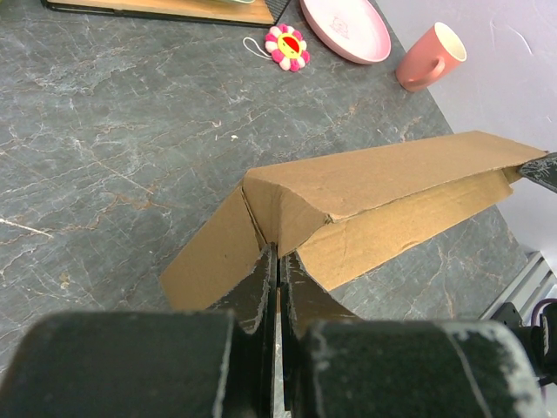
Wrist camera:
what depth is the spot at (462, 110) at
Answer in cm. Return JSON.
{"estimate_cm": 69.8}
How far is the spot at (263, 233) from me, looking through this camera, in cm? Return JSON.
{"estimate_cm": 15.5}
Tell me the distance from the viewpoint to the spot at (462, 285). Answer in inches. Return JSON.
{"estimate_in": 20.1}
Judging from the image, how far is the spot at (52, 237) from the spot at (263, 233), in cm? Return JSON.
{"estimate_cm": 20.6}
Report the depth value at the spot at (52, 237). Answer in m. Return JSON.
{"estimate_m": 0.267}
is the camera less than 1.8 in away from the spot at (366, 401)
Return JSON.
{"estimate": true}
